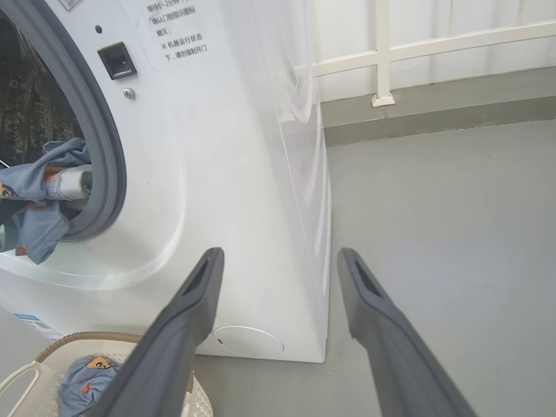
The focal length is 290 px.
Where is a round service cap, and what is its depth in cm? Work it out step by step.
Pixel: (249, 342)
Edges: (217, 340), (282, 343)
Size in the image = √((282 − 217)² + (343 − 340)²) = 65 px
Physical size ≈ 9.7 cm
Distance from the camera = focal length × physical size / size in the image = 290 × 9.7 / 65 = 43.3 cm
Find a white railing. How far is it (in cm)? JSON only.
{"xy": [382, 53], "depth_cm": 82.8}
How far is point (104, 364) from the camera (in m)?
0.439
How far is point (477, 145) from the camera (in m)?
0.782
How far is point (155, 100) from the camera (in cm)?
21.2
